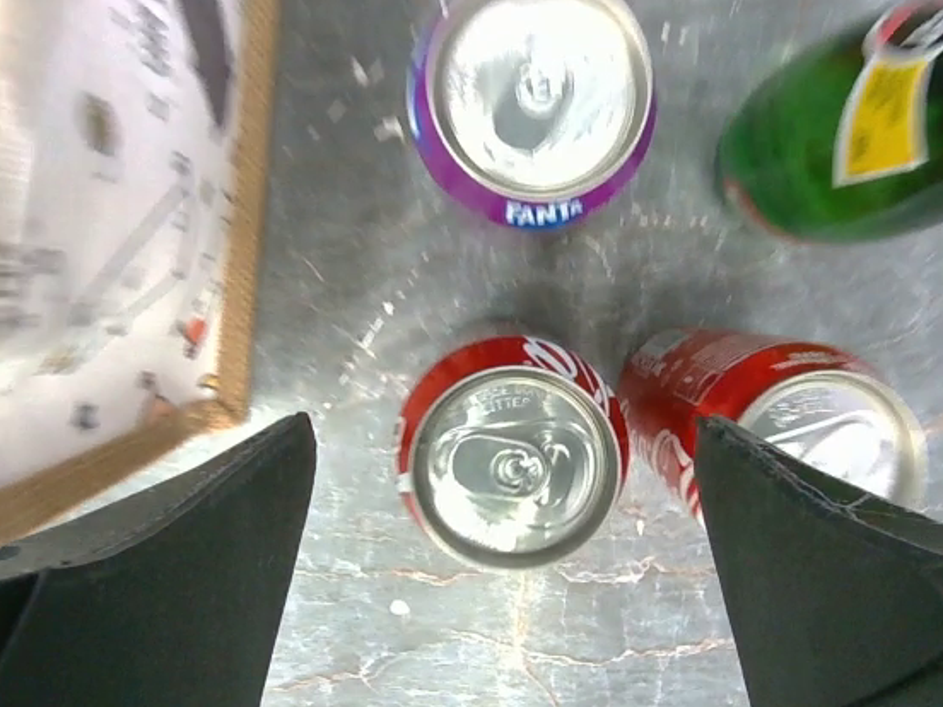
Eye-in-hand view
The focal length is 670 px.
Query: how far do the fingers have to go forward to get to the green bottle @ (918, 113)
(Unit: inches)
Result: 2.5
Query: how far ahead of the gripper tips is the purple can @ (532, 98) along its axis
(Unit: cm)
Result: 6.9
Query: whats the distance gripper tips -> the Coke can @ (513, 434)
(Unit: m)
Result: 0.018
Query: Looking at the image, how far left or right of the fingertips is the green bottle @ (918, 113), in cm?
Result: right by 9.9
